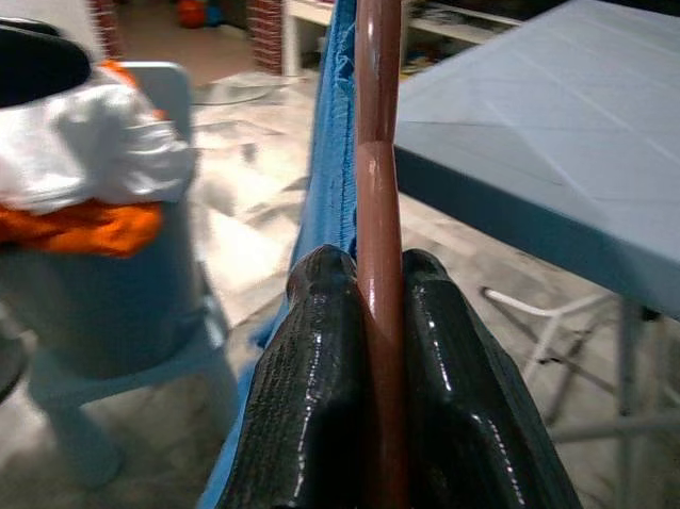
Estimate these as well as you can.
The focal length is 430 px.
Between the surface at column 393, row 367 and the surface at column 115, row 107, the object deeper in the scene is the surface at column 115, row 107.
From the lens, the surface at column 379, row 472 is about 6.2 cm away.
The distance of the surface at column 379, row 472 from the surface at column 672, row 277 is about 27.7 cm.
Out of the surface at column 413, row 345 and the surface at column 672, row 277, closest to the camera is the surface at column 413, row 345.
The surface at column 130, row 131 is at a depth of 48.5 cm.
The picture puts the surface at column 79, row 107 at a depth of 44.7 cm.
